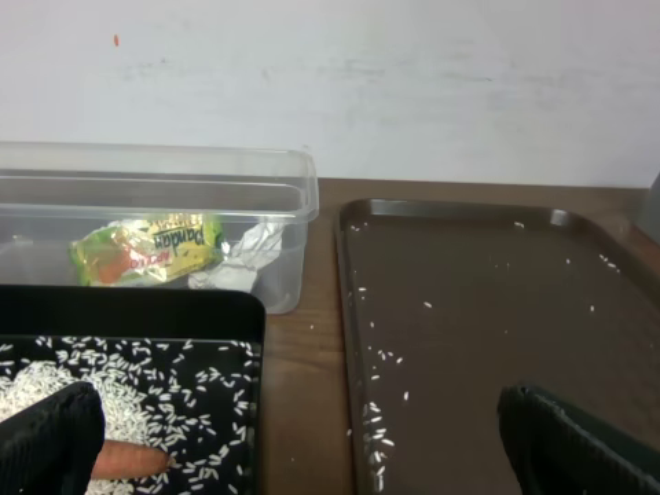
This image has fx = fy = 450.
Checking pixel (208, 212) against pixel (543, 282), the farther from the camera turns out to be pixel (543, 282).
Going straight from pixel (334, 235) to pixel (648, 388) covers 29 cm.
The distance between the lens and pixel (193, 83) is 54 cm.
